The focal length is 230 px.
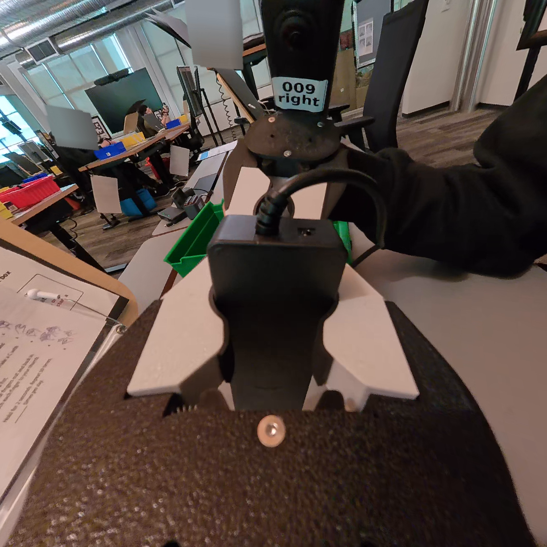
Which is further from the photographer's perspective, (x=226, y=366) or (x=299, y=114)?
(x=299, y=114)

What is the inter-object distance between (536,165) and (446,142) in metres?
2.92

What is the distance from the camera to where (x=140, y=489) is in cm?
4.2

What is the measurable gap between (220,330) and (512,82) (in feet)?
13.19

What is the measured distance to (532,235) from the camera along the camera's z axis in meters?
0.27

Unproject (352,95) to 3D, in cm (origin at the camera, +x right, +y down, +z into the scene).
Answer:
(154.4, -348.8, 449.9)

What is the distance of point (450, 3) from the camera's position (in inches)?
103.56

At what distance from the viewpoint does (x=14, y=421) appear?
0.18m

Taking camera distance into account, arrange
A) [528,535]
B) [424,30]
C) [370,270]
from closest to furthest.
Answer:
[528,535], [370,270], [424,30]

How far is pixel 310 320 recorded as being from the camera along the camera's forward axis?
0.09 meters

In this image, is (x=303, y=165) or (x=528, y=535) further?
(x=303, y=165)

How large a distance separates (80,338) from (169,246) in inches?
17.00

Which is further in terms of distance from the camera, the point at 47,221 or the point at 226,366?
the point at 47,221

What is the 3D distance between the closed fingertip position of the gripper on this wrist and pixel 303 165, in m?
0.07

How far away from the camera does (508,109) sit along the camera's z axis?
0.878 ft

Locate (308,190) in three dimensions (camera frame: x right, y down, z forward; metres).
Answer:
(0.025, -0.059, 0.162)

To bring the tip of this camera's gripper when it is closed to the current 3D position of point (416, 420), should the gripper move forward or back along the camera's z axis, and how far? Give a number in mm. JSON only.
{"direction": "back", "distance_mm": 97}

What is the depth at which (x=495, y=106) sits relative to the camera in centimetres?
280.3

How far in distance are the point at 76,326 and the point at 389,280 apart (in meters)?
0.41

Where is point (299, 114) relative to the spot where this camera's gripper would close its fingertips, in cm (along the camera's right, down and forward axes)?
(2.1, -11.6, 3.6)

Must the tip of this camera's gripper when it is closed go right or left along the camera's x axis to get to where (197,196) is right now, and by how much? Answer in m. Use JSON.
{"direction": "left", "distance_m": 0.250}

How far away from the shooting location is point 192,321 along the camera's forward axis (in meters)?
0.08

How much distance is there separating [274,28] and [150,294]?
0.49 meters

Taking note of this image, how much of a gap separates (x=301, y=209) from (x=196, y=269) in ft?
0.27

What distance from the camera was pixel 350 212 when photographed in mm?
274

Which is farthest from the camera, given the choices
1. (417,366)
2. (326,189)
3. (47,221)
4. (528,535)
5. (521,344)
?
(47,221)

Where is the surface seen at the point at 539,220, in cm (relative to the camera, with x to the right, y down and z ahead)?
(29.4, -5.9, 25.4)
